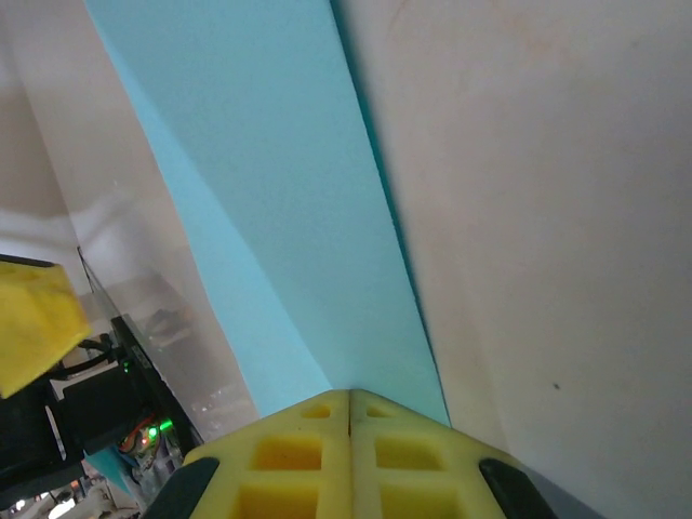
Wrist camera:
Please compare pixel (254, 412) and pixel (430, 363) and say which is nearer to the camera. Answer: pixel (430, 363)
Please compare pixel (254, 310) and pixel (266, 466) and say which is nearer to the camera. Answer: pixel (266, 466)
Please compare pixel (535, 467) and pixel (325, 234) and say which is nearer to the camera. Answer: pixel (535, 467)
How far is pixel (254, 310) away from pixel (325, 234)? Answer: 5.4 cm
